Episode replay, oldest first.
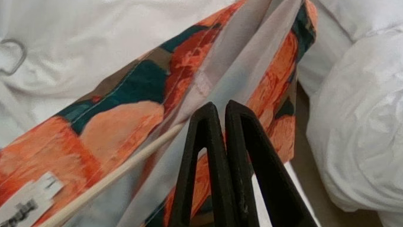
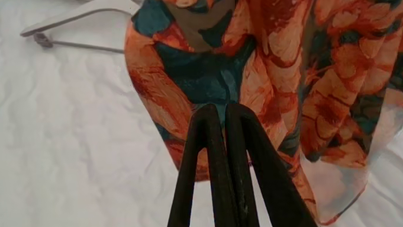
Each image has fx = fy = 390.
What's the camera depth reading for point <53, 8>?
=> The camera is 101 cm from point <53, 8>.
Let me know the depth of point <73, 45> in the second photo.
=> Roughly 95 cm from the viewpoint.
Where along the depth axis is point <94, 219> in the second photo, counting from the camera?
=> Approximately 71 cm.
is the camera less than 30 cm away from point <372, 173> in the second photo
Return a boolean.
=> false
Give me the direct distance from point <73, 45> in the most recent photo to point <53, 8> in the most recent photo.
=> 14 cm or so.
